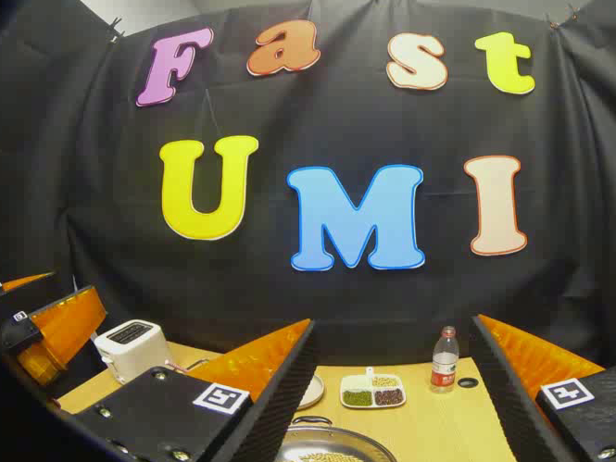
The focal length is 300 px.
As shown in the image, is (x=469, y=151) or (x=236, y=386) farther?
(x=469, y=151)

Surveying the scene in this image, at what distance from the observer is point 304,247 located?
29.92 inches

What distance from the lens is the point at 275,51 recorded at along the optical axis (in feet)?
2.326

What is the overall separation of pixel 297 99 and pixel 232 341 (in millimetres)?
802

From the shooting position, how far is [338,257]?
0.756 meters

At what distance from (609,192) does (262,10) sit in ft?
3.974

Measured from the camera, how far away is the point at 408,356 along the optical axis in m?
0.766

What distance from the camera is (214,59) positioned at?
0.730m

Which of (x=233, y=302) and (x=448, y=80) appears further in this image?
(x=233, y=302)

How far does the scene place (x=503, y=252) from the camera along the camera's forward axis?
0.668 metres

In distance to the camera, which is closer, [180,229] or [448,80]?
[448,80]

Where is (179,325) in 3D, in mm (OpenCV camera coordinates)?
(-432, 344, 857)

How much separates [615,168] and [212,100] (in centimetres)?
114.1

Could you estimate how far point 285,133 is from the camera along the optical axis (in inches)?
28.92

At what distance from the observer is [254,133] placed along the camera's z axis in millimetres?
746

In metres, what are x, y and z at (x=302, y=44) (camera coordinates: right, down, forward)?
(-0.054, -0.587, 0.695)

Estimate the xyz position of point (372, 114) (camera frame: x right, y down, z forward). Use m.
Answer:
(0.154, -0.337, 0.691)

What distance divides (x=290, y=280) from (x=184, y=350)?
49.5cm

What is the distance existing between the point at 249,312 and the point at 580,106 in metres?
1.196

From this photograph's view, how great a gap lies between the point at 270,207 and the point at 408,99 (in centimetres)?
48.5

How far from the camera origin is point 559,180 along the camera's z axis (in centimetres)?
60.8
